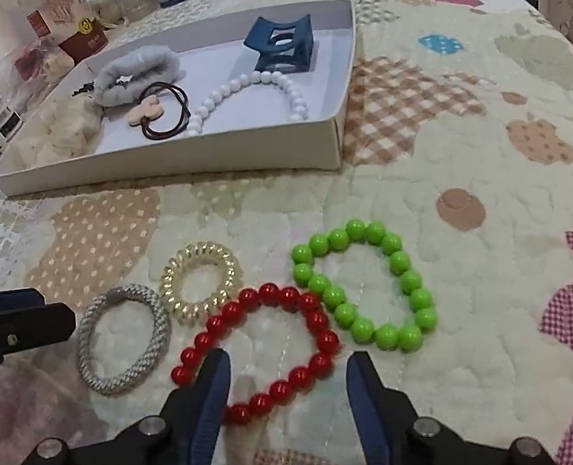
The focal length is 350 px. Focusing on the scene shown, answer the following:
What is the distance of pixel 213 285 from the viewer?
6.42 inches

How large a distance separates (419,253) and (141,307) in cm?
13.8

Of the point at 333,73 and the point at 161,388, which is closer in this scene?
the point at 161,388

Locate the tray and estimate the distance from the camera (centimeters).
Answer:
(195, 159), 19.9 centimeters

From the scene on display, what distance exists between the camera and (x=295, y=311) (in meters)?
0.15

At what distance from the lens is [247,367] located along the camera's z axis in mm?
137

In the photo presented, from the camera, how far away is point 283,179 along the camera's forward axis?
0.19 m

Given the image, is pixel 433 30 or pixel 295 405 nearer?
pixel 295 405

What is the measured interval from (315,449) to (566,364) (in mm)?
112

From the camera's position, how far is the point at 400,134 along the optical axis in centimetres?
19.8

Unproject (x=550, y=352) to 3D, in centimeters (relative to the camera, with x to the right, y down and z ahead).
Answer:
(11.1, 4.7, 11.1)

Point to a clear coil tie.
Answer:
[200, 283]

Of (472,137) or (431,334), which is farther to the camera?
(472,137)

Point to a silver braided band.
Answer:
[121,338]

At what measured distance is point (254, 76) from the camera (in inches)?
10.01

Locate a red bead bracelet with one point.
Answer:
(265, 353)

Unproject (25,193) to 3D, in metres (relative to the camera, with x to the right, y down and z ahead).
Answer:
(-0.247, -0.044, 0.265)

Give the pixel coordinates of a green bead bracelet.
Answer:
[363, 286]

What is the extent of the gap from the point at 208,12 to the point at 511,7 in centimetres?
41.5

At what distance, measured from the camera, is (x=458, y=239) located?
0.15 meters

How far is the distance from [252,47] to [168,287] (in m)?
0.19

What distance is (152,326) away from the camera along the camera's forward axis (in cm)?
15.8
